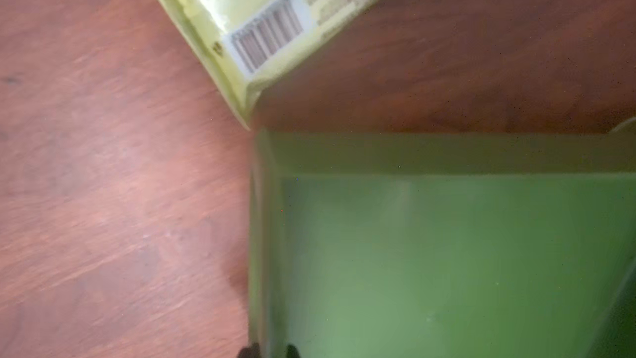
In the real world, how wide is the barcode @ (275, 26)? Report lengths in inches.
0.5
